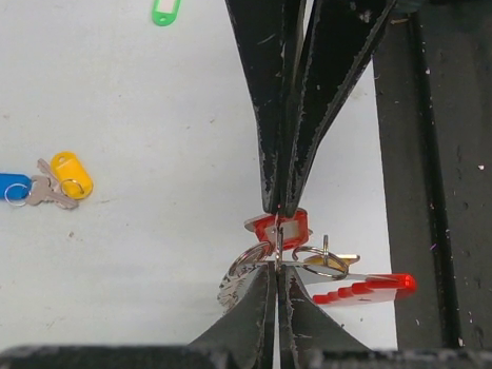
left or right: which way must the yellow-tagged key at column 69, row 170 shift to be centred horizontally in the frame?
right
Is the yellow-tagged key at column 69, row 170 less than 0.0096 m in width? Yes or no?
no
